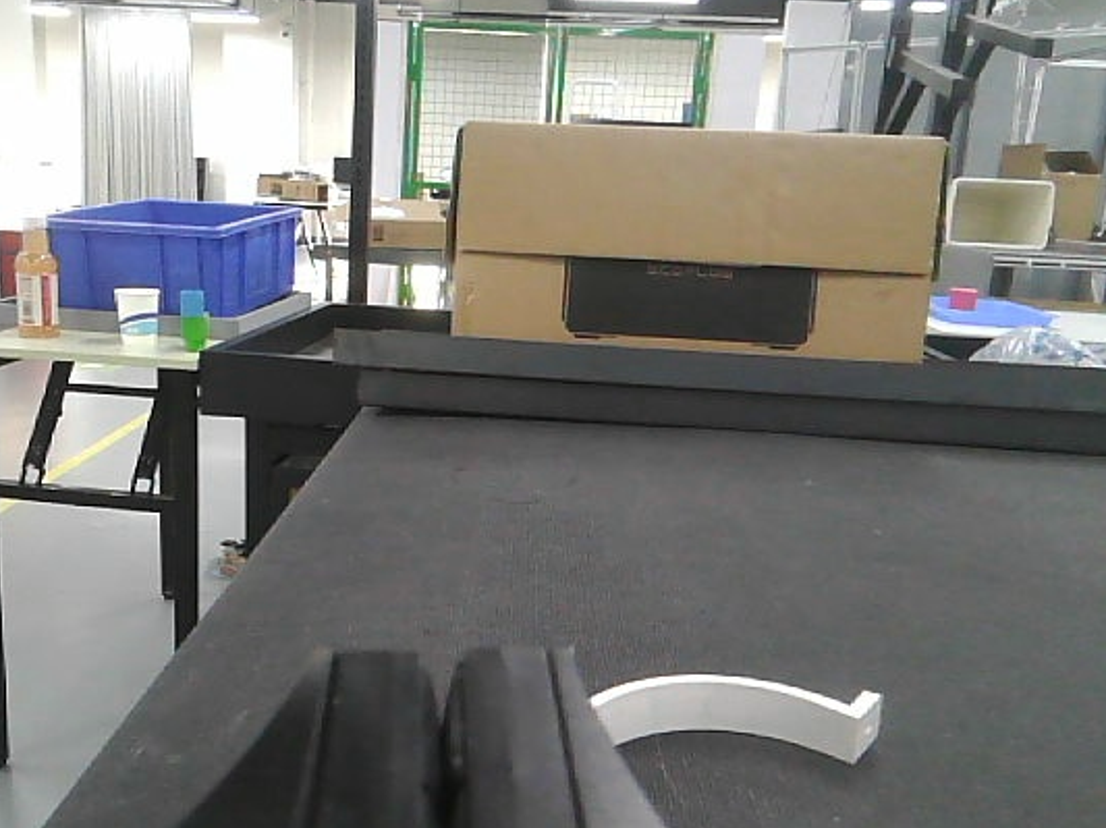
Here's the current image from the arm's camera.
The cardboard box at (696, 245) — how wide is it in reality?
Somewhere near 22 cm.
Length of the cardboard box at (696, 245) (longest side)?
Roughly 50 cm.
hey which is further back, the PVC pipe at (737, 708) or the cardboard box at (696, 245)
The cardboard box, I'd say.
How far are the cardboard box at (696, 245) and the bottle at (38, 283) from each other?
roughly 119 cm
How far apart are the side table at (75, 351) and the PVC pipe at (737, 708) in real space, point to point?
About 145 cm apart.
